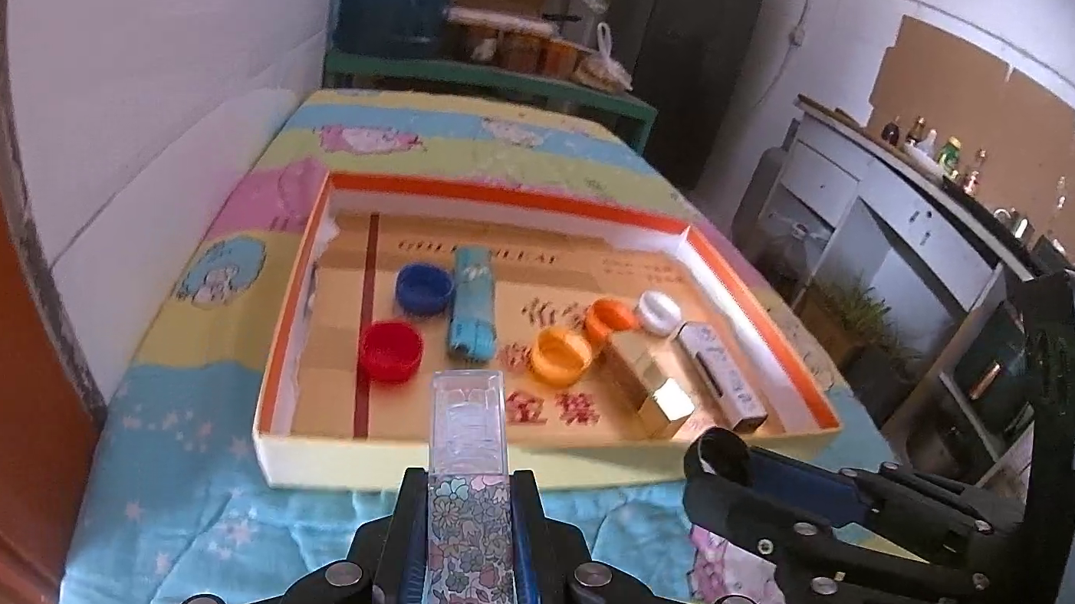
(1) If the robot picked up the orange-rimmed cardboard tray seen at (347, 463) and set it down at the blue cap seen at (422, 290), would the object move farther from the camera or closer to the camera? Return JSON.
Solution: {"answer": "farther"}
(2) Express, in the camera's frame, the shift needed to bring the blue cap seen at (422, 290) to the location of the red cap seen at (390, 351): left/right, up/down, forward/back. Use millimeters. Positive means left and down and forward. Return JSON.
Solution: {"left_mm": 12, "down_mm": 34, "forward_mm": -34}
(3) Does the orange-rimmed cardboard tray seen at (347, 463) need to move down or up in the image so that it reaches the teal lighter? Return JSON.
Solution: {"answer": "up"}
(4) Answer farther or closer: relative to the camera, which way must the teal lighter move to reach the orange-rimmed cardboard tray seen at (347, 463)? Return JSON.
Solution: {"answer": "closer"}
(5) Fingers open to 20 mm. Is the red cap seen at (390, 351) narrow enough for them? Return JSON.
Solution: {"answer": false}
